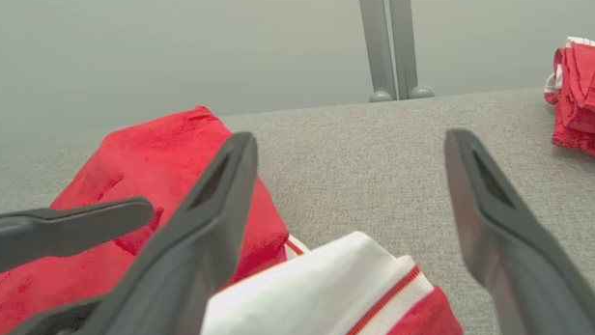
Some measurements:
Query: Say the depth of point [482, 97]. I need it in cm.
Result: about 43.3 centimetres
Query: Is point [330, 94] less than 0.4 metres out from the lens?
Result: no
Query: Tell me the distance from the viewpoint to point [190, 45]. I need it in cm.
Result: about 78.4 centimetres
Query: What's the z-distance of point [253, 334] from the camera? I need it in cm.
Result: about 17.2 centimetres
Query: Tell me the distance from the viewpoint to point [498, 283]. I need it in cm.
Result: about 8.0 centimetres
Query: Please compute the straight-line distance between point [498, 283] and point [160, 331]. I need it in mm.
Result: about 53 millimetres
